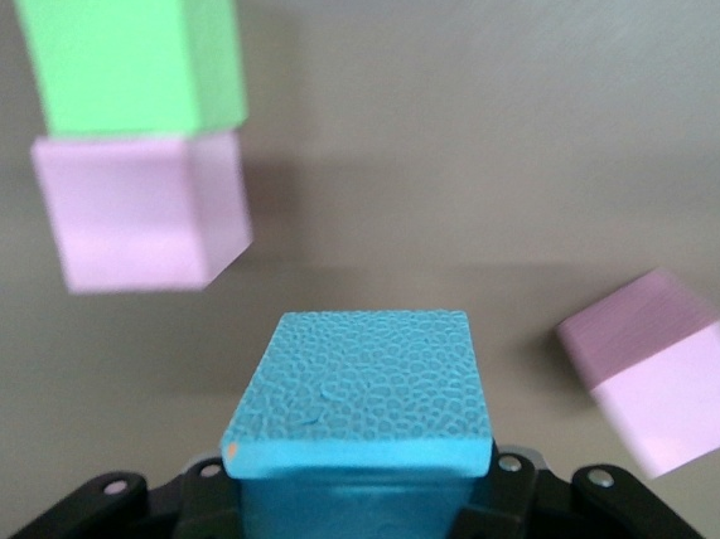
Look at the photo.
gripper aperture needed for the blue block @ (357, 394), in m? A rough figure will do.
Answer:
About 0.06 m.
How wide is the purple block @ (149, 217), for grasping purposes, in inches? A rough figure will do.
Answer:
About 3 in.
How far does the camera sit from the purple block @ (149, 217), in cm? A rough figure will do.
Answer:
About 18 cm.
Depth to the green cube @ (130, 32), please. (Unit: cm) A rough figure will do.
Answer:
About 16 cm.
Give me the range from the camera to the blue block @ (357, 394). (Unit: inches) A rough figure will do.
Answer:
About 5 in.
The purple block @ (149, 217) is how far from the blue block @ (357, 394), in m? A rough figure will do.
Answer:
About 0.12 m.
